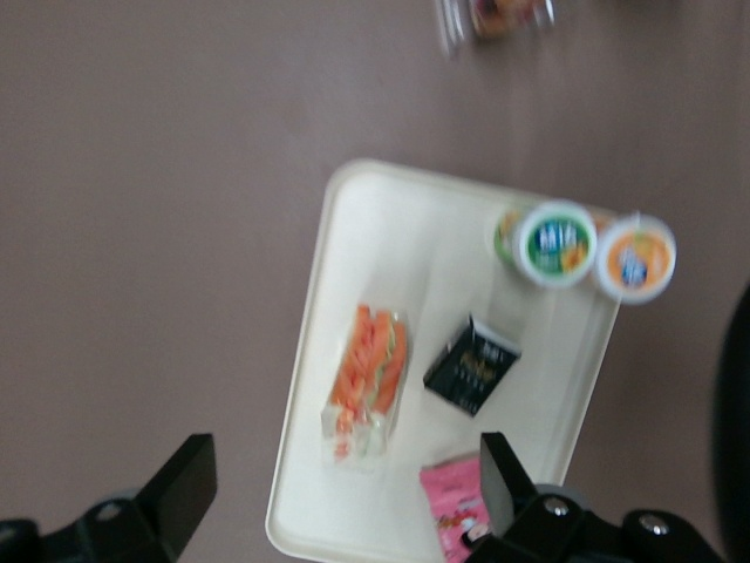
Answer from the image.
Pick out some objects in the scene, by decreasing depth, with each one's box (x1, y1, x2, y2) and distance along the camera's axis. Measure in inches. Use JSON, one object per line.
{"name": "pink snack packet", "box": [420, 456, 491, 563], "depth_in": 15.6}
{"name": "white plastic tray", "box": [266, 161, 618, 563], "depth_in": 15.3}
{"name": "black snack box", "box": [423, 316, 520, 416], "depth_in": 14.8}
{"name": "orange crab stick package", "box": [321, 305, 408, 467], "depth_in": 13.2}
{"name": "white lidded cup", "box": [593, 213, 676, 305], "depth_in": 12.0}
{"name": "white lidded cup", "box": [511, 199, 598, 289], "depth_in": 12.0}

